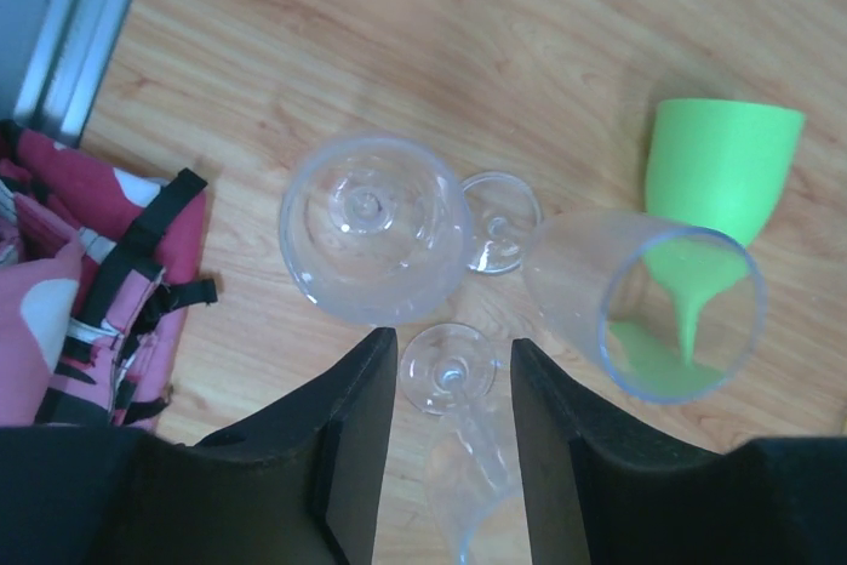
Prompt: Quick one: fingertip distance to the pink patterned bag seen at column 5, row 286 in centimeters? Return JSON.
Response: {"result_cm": 19.9}

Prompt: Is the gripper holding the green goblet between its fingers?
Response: No, it isn't

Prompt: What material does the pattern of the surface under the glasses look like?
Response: Wood

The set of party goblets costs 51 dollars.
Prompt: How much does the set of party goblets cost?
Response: 51 dollars

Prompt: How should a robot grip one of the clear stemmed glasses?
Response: Gently, by the stem

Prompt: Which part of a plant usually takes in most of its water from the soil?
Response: The roots

